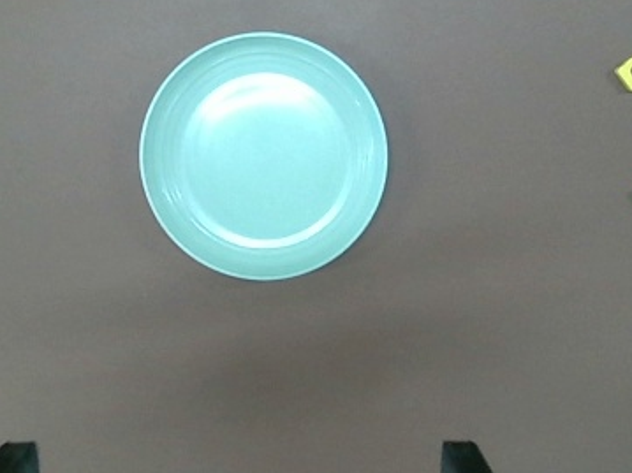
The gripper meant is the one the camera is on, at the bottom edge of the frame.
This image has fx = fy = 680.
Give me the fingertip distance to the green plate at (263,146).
around 0.407 m
